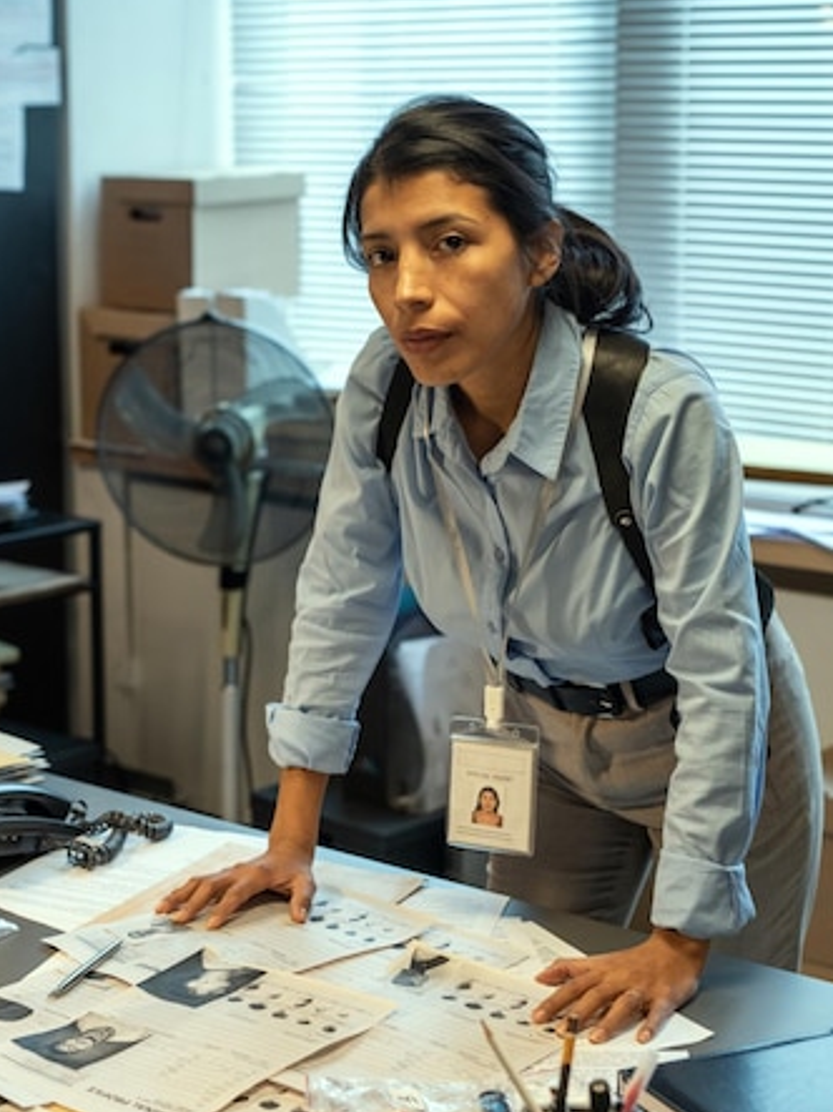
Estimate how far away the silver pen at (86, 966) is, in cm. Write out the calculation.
Edges: (49, 997), (122, 941)
Real size parallel to the image plane ≈ 8.5 cm
Size in the image = √((122 − 49)² + (997 − 941)²) = 92 px
Focal length ≈ 1920 px
Distance from the camera = focal length × real size / size in the image = 1920 × 8.5 / 92 = 177.4 cm
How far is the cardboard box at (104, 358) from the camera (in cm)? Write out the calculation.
Edges: (90, 305), (90, 441)
Real size parallel to the image plane ≈ 28.4 cm
Size in the image = 441 − 305 = 136 px
Distance from the camera = focal length × real size / size in the image = 1920 × 28.4 / 136 = 400.9 cm
